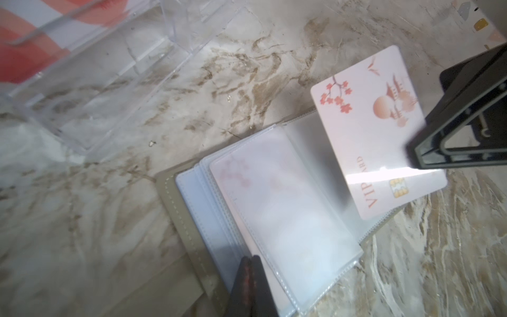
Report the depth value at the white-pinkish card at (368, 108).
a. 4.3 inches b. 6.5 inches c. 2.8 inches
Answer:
a
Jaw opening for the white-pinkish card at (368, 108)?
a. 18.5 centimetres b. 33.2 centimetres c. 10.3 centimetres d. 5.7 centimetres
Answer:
d
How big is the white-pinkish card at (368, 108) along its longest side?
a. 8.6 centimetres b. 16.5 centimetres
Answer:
a
